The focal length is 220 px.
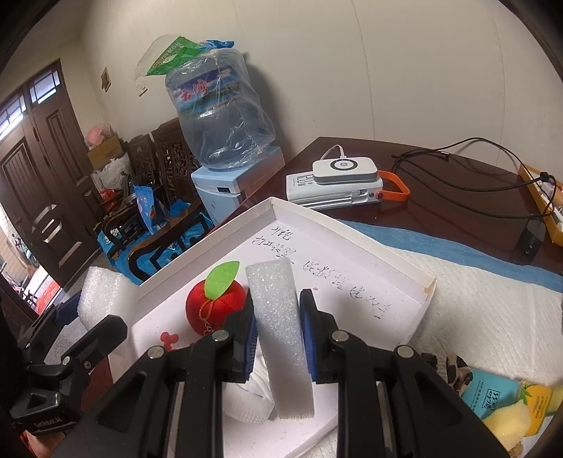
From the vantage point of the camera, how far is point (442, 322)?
159 millimetres

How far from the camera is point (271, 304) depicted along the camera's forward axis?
0.308ft

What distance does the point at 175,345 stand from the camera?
0.678 ft

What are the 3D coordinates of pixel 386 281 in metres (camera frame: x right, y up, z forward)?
(0.115, -0.046, 0.209)

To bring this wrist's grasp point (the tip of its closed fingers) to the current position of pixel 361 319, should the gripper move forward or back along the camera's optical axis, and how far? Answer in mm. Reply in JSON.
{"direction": "forward", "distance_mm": 62}

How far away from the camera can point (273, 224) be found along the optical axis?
32.8cm

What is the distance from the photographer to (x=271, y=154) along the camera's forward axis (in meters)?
0.698

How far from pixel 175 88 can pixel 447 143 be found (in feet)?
2.579

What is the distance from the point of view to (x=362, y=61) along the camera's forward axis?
39.8 centimetres

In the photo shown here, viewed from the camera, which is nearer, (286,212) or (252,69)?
(286,212)

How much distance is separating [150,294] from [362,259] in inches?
10.58

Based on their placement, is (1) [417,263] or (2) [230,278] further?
(1) [417,263]

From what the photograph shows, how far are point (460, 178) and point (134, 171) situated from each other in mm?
2135

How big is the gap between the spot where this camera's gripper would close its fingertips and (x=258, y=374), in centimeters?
7.5

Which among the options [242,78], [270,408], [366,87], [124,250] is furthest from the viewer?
[124,250]

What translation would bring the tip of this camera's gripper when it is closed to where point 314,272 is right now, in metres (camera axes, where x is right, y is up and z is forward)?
(0.039, -0.003, 0.117)

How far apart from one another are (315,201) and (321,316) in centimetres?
24.5

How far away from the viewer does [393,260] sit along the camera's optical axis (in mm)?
194

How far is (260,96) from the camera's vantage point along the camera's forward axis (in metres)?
0.648

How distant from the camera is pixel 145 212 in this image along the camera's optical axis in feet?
2.881

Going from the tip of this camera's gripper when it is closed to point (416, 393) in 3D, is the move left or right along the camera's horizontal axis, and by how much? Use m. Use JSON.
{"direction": "right", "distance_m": 0.040}

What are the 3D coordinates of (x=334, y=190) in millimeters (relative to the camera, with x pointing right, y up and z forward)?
(80, 69, 301)

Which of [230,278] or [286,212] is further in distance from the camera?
[286,212]

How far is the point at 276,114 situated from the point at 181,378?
0.783 metres

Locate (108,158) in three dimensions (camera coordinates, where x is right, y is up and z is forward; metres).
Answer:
(-1.671, 0.782, 1.524)

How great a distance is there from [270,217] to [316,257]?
0.342 ft

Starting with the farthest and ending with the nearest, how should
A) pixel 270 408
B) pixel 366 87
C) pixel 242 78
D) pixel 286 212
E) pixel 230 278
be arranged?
pixel 242 78 → pixel 366 87 → pixel 286 212 → pixel 230 278 → pixel 270 408
